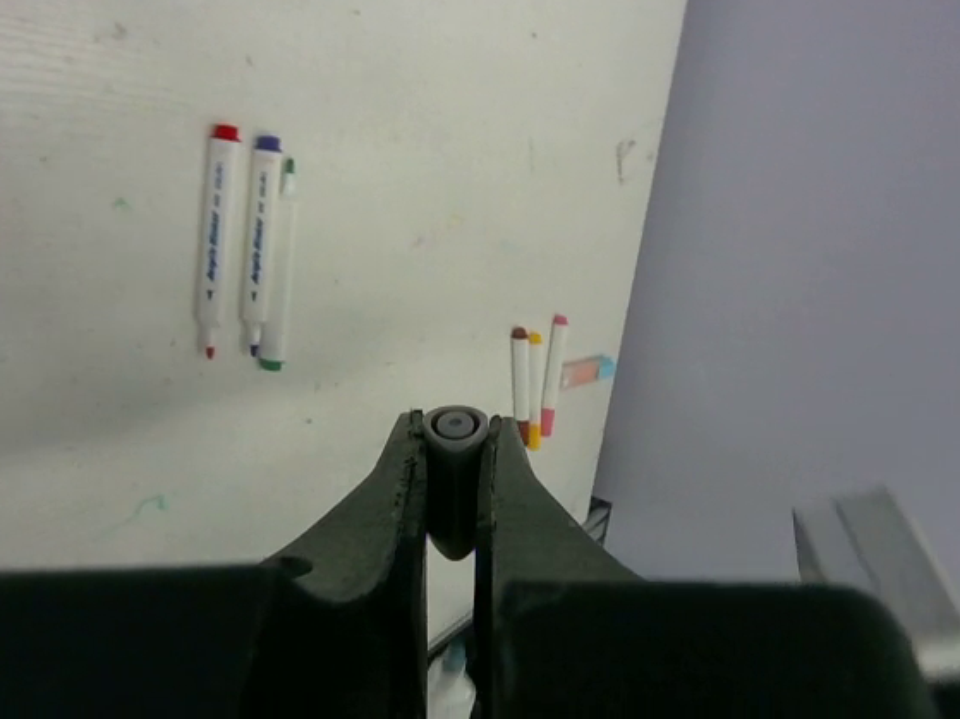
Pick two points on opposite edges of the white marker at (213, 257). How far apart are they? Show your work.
True span: about 10.8 cm
Edges: (204, 352), (226, 126)
Span in the image = sqrt((226 - 204)^2 + (352 - 126)^2) = 227 px
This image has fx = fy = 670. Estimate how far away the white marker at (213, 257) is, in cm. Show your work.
Distance = focal length * true span / span in the image = 670 * 10.8 / 227 = 31.9 cm
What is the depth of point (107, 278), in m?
0.280
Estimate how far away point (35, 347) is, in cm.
26.4
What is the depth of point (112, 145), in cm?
26.9
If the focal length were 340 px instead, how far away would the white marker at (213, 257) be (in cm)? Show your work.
Distance = focal length * true span / span in the image = 340 * 10.8 / 227 = 16.2 cm
